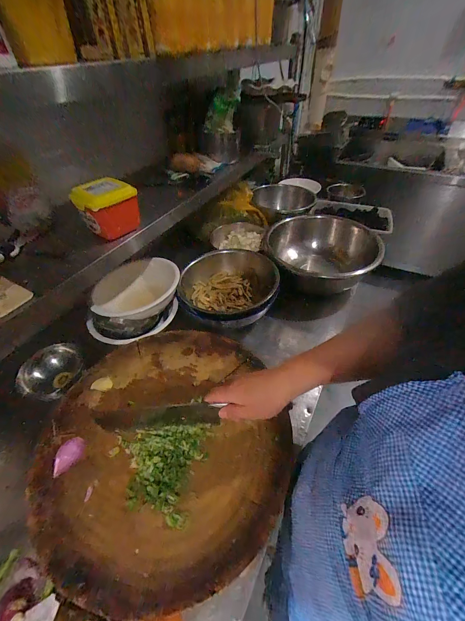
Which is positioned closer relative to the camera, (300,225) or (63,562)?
(63,562)

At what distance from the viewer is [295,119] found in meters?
1.13

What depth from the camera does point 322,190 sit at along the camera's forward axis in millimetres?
1139

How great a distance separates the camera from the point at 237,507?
1.329 ft

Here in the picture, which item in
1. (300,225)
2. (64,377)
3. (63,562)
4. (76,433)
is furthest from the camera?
(300,225)

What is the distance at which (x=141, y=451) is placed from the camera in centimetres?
45.5

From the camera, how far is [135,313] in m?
0.65

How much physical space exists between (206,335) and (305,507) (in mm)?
385

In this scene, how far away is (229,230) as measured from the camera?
3.313 ft

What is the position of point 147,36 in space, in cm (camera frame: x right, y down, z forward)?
(-15.9, -51.1, 48.6)

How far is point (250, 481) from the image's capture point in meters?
0.43

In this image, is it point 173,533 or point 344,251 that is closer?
point 173,533

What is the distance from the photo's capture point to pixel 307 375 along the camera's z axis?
1.196ft

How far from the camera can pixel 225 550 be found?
1.232 feet

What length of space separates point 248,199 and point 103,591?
3.594 feet

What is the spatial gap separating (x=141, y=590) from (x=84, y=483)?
176mm

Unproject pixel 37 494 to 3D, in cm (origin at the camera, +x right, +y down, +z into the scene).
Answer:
(-31.9, 30.1, 42.6)

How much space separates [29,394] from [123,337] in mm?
231

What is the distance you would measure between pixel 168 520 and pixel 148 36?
83.2cm

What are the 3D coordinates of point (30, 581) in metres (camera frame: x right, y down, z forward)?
(-0.319, 0.427, 0.411)

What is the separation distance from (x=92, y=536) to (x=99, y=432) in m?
0.15

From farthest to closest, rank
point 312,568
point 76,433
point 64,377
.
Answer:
point 64,377 → point 76,433 → point 312,568

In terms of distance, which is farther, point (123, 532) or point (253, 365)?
point (253, 365)
